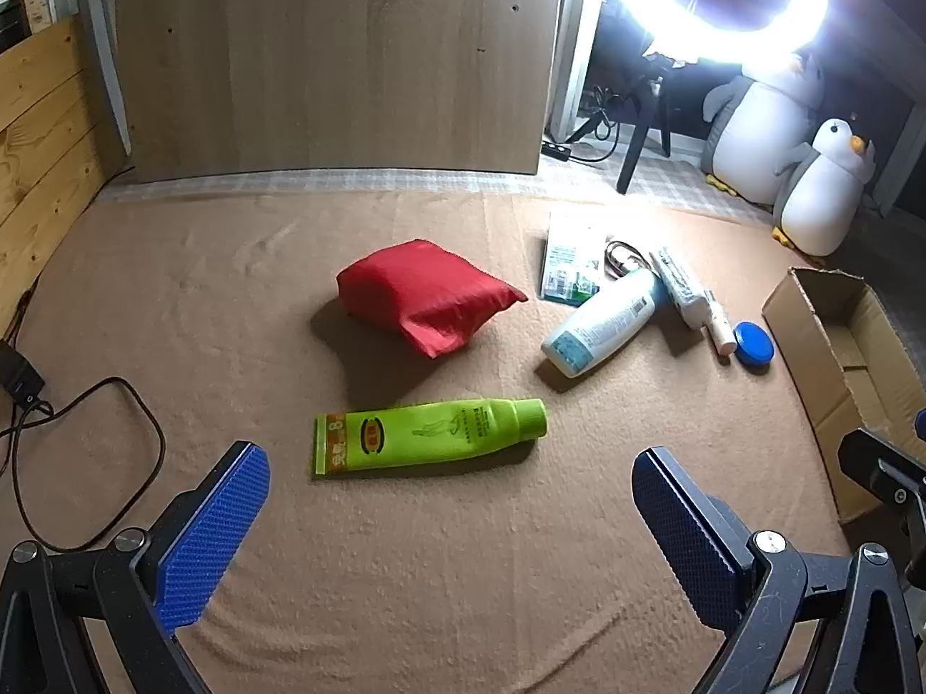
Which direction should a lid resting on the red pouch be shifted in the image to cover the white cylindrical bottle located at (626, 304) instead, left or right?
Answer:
Right
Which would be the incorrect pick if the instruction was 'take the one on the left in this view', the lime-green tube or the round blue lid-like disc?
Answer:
The round blue lid-like disc
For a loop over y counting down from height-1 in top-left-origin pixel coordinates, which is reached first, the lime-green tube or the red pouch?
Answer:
The lime-green tube
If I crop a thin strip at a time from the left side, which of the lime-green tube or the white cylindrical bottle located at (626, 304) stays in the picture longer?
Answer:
The white cylindrical bottle
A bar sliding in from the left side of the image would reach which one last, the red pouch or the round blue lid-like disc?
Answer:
The round blue lid-like disc
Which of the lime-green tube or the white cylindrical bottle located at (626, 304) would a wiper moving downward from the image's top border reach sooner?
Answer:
The white cylindrical bottle
